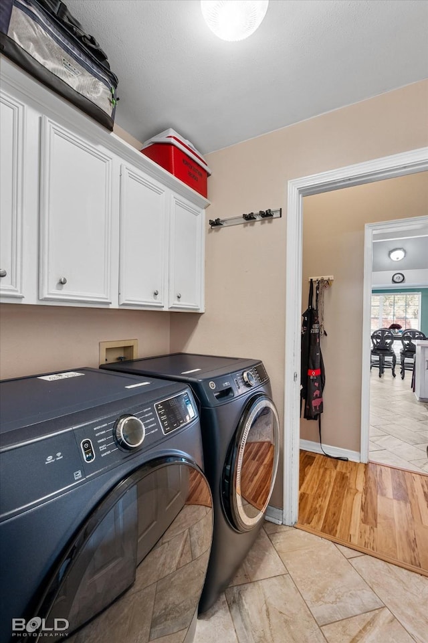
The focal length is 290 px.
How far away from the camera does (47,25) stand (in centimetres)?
104

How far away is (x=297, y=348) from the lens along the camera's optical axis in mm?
1826

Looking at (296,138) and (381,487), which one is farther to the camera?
(381,487)

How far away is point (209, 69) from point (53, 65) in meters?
0.75

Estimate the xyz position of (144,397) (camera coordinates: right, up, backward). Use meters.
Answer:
(-0.23, -0.25, -0.96)

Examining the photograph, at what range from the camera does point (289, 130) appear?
6.12ft

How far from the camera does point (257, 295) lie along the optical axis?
6.36 ft

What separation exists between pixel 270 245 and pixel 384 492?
202 cm

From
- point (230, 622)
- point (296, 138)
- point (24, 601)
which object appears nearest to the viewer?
point (24, 601)

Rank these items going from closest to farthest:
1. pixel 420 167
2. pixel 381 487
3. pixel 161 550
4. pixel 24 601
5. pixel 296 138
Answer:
pixel 24 601
pixel 161 550
pixel 420 167
pixel 296 138
pixel 381 487

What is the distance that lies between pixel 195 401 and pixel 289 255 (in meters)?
1.12

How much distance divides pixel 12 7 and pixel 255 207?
140 cm

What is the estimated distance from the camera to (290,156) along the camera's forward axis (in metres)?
1.85

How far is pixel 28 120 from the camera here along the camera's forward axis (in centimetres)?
107

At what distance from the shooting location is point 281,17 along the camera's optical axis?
3.92 ft

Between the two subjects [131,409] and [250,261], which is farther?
[250,261]

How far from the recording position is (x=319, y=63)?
4.67ft

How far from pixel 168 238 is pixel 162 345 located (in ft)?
2.77

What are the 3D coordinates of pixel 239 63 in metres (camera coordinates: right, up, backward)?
(0.12, 1.26, -1.41)

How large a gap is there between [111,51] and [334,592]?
109 inches

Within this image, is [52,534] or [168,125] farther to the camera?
[168,125]

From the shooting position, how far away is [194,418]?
3.52 feet

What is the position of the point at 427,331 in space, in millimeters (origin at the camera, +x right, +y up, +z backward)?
(6260, -294, -8461)
